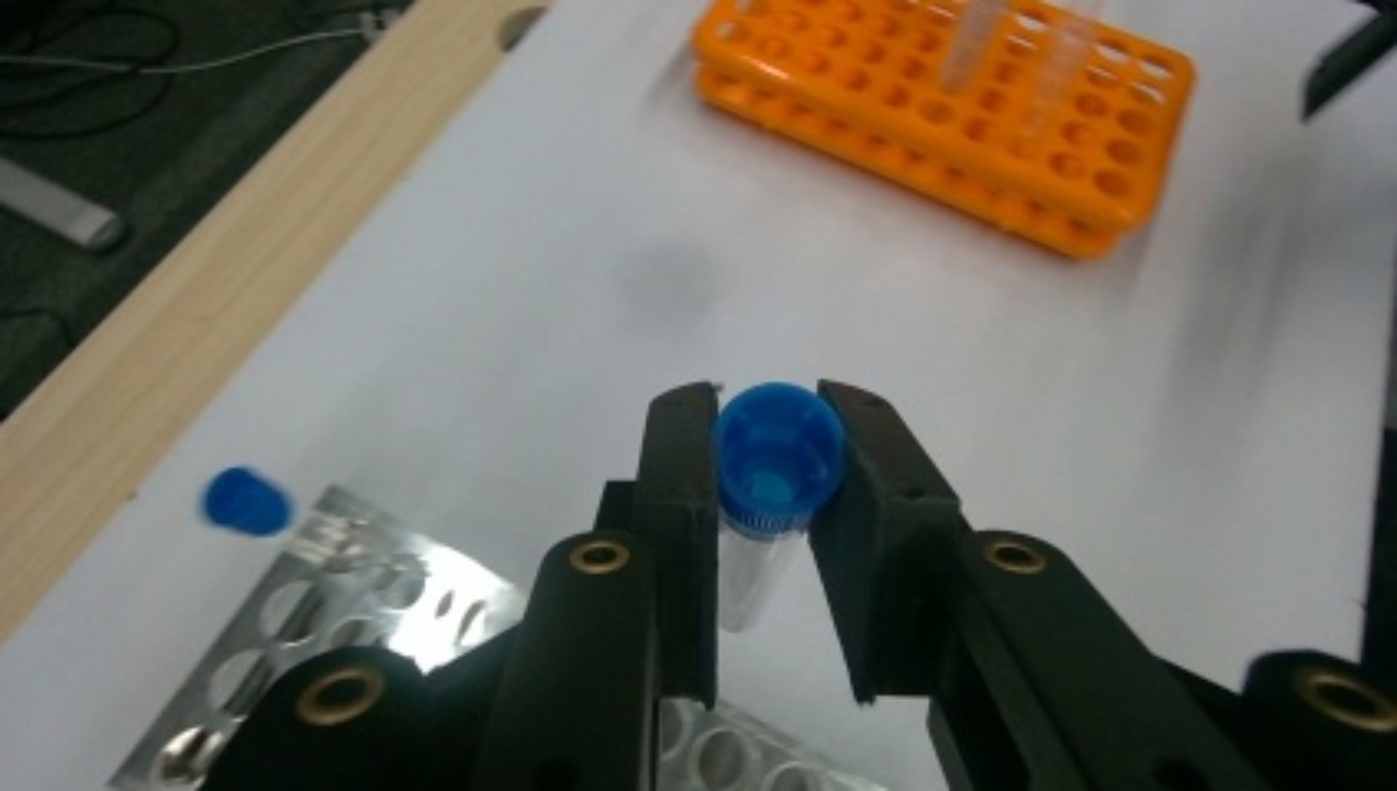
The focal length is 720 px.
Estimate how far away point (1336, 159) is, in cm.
40.6
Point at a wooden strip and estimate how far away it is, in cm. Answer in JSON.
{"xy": [93, 426], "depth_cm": 34.6}
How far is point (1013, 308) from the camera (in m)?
0.362
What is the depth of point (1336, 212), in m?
0.391
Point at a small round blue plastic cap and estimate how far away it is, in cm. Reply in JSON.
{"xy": [779, 433], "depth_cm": 9.6}
